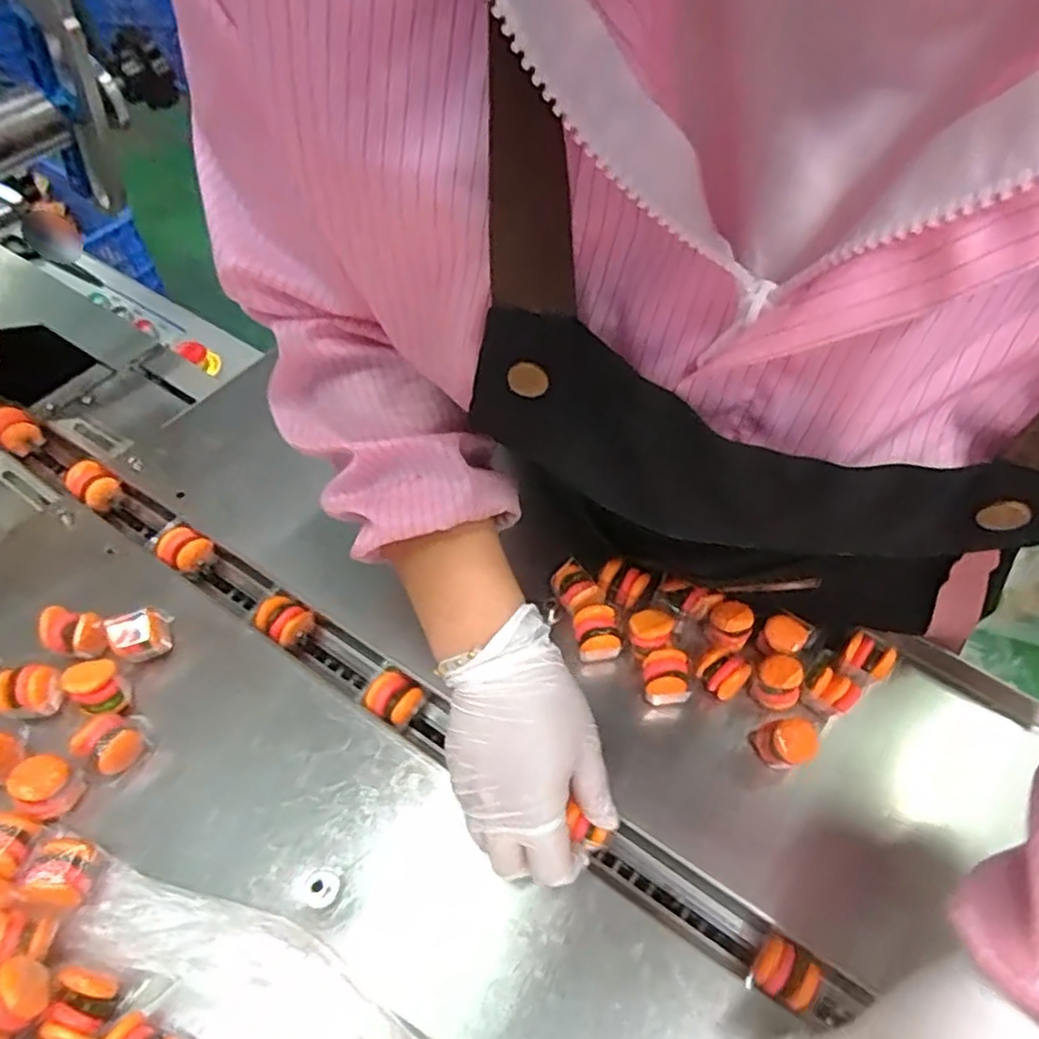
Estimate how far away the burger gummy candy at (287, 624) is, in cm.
48.5
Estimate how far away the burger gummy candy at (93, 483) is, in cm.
53.2
